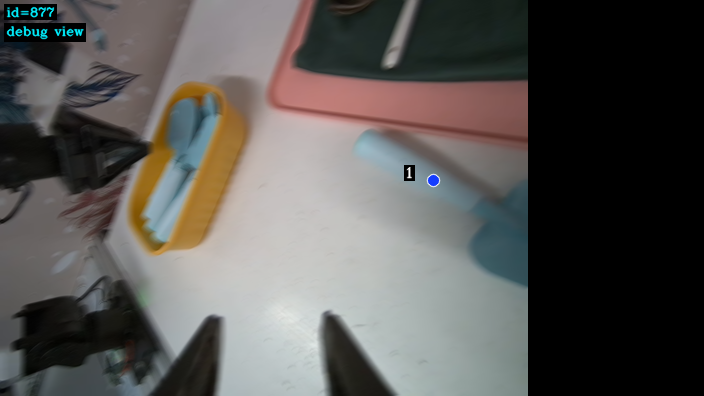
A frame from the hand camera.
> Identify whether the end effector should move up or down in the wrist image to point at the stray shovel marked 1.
up
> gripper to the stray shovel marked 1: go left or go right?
right
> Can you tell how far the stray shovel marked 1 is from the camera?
around 7.3 in
